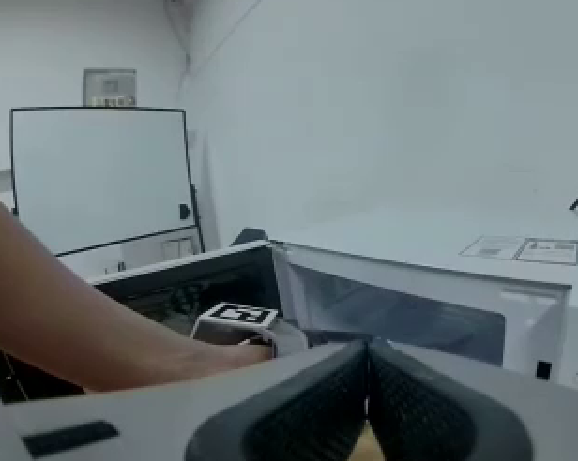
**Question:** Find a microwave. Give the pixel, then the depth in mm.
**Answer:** (x=524, y=298), 136 mm

